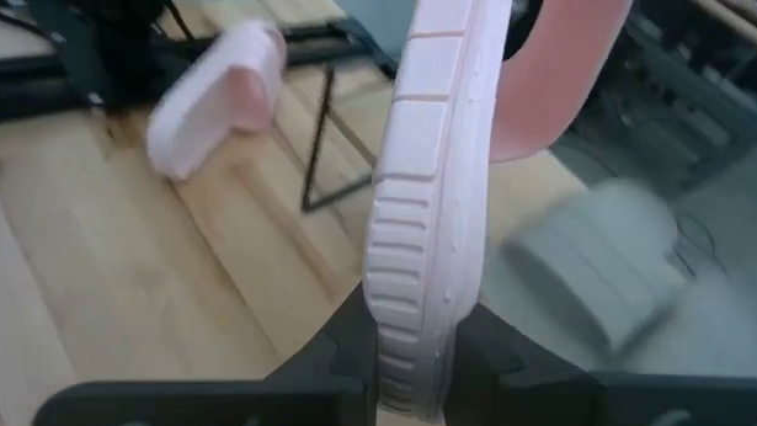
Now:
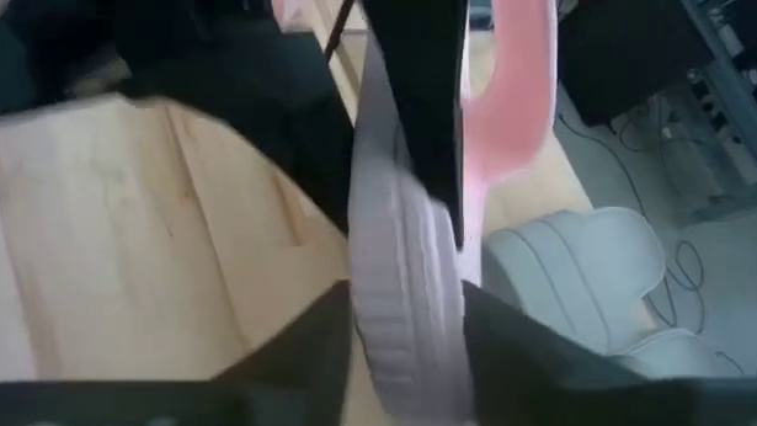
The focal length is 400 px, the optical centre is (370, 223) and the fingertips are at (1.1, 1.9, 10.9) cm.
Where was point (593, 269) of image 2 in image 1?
[614, 234]
